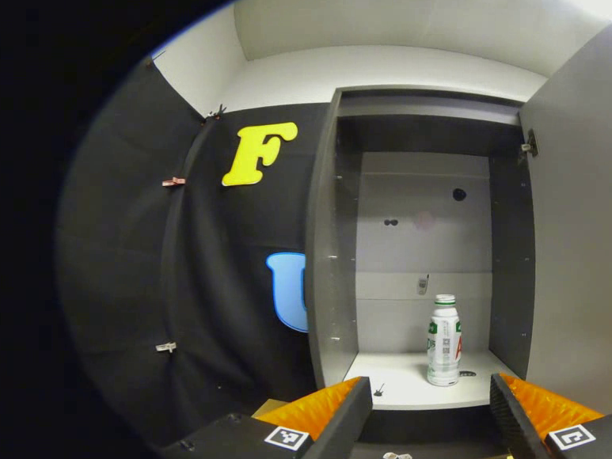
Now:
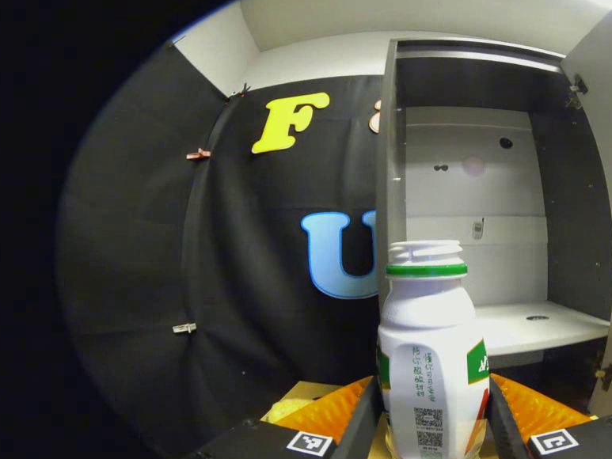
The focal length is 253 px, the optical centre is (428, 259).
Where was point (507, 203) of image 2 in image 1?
[454, 259]
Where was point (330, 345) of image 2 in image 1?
[293, 372]
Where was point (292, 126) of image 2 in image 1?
[260, 159]
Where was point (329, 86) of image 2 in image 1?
[300, 114]
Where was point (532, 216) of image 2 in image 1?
[478, 272]
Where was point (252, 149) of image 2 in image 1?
[223, 182]
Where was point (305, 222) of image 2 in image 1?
[270, 261]
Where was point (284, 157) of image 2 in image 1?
[252, 191]
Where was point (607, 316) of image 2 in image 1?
[523, 376]
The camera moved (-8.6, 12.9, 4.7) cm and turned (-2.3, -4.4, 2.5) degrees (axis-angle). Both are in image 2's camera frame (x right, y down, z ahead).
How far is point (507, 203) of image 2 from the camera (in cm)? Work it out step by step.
In image 1: (454, 259)
Lens distortion: too large to triangulate
Estimated depth ≈ 60.7 cm
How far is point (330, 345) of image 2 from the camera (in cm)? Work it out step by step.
In image 1: (293, 372)
Lens distortion: too large to triangulate
Estimated depth ≈ 72.3 cm
